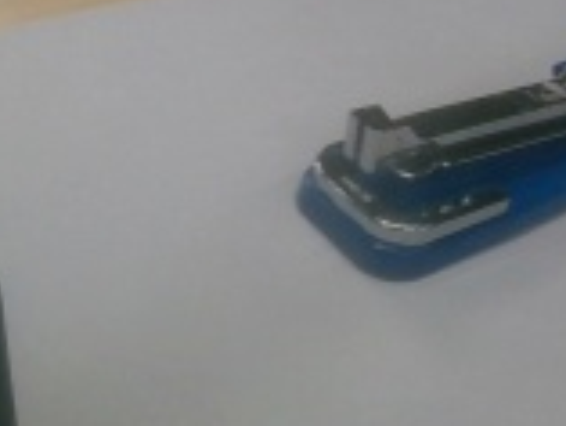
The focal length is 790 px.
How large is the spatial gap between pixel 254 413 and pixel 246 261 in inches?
2.29

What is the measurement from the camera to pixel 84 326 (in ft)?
0.707

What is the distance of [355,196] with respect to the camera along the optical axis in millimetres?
242

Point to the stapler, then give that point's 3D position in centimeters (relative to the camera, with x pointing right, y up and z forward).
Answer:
(528,153), at (8.2, 2.0, 26.4)

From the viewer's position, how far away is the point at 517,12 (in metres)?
0.403

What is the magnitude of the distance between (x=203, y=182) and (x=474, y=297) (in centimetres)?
10.1

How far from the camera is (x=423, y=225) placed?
234 mm

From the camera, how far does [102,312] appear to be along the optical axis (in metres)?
0.221

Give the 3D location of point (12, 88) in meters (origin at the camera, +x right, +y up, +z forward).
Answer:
(-0.109, 0.050, 0.319)

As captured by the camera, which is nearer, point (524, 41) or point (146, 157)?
point (146, 157)

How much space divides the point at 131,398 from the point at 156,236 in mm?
65

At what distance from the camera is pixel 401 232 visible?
0.233m

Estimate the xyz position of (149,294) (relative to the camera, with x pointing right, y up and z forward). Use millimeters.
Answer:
(-39, -24, 227)

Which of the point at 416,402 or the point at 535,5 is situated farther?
the point at 535,5

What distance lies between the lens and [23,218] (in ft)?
0.831

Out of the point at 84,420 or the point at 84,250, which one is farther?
the point at 84,250

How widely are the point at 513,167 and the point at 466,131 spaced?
2.4 centimetres

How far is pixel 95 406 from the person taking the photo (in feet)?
0.638
